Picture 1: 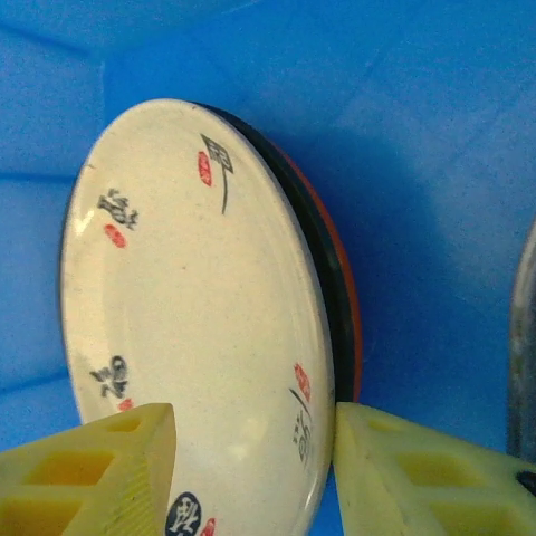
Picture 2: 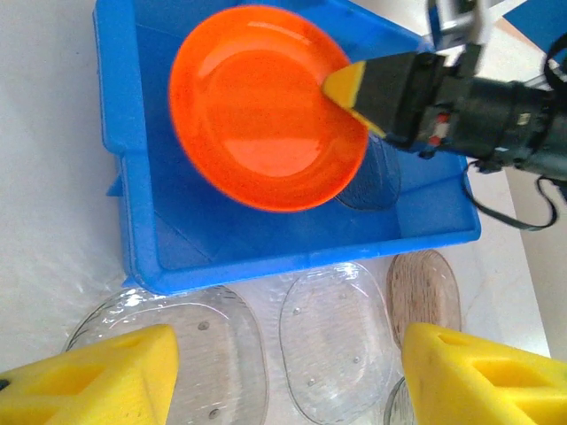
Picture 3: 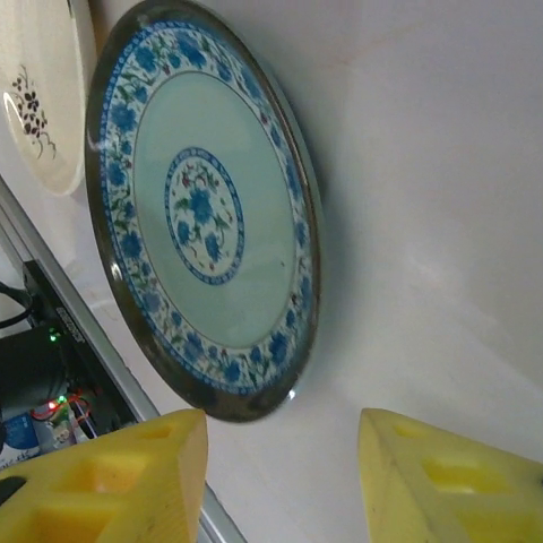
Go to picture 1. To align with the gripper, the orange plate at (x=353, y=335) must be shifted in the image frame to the left.
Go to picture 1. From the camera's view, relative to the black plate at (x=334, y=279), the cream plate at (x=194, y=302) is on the left.
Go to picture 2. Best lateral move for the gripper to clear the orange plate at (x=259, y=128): right.
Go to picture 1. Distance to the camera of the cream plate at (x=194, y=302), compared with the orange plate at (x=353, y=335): farther.
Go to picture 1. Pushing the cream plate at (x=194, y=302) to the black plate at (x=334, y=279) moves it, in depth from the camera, closer
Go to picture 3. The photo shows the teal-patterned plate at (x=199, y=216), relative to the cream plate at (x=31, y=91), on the right.
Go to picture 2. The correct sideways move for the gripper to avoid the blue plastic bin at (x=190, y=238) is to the right.
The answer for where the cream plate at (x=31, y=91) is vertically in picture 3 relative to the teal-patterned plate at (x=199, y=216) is up.
